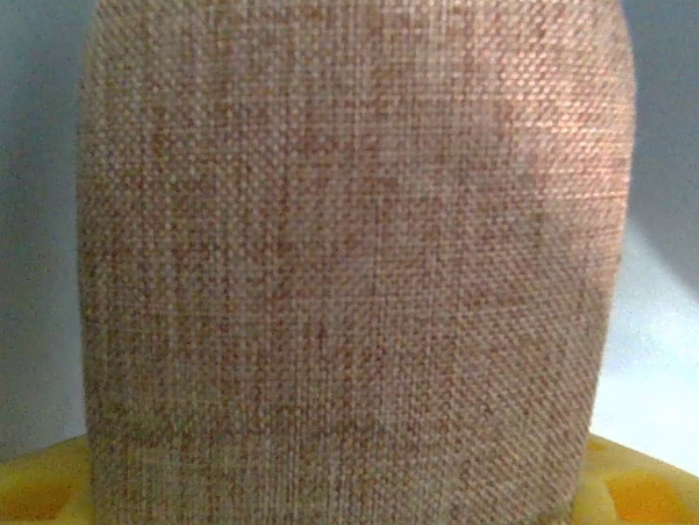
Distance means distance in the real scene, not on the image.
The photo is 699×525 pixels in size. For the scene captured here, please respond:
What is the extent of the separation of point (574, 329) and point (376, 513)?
0.031m

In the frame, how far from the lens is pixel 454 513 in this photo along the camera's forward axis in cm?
6.2

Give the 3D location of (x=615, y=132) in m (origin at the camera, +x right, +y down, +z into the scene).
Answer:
(0.031, -0.015, 0.062)

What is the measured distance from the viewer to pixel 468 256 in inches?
2.29

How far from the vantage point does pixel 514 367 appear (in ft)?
0.203

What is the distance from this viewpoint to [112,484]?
6.0 cm

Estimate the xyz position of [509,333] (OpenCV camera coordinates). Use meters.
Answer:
(0.018, 0.008, 0.061)

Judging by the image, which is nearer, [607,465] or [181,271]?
[181,271]

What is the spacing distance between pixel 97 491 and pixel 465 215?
0.179 feet

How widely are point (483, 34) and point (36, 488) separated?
78 mm

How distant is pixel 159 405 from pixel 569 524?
0.049 m

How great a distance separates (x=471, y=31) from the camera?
0.056m

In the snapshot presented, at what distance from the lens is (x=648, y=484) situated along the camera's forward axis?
0.072 m

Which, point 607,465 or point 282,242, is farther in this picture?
point 607,465

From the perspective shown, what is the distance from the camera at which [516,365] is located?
62mm

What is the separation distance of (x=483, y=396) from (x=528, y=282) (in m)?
0.014

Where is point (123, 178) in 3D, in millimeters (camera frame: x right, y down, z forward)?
(-24, -9, 55)

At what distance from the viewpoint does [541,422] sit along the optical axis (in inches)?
2.52

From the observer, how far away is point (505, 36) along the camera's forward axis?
0.056 m

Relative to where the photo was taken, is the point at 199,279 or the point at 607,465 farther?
the point at 607,465
